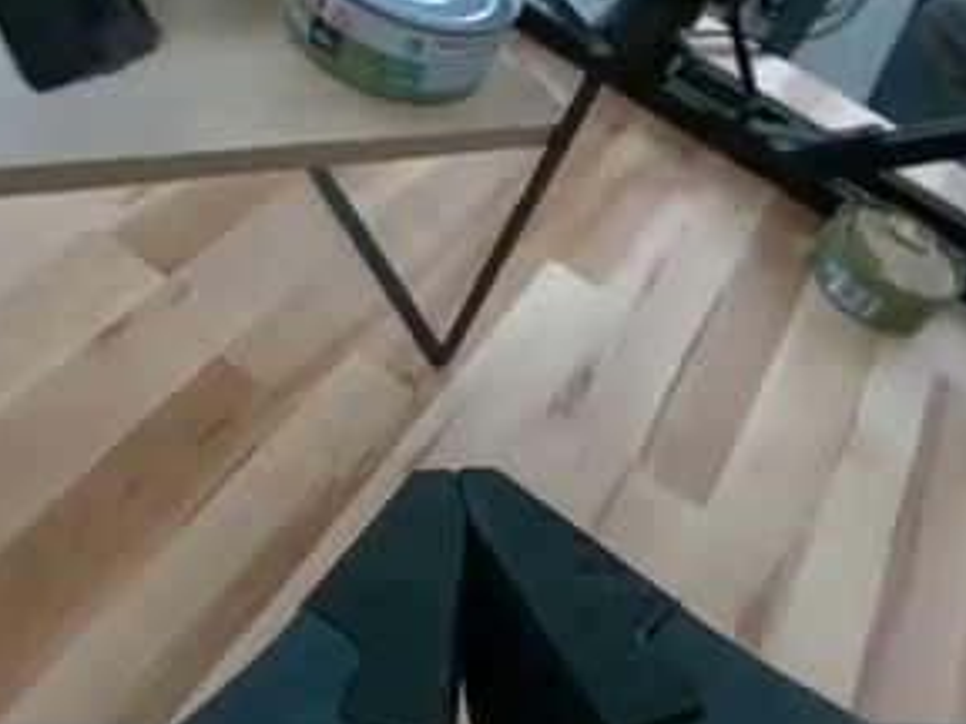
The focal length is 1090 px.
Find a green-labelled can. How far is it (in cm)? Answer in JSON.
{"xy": [883, 259], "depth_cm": 65.5}
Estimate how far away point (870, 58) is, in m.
2.020
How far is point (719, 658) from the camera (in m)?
0.067
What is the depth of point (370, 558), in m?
0.082
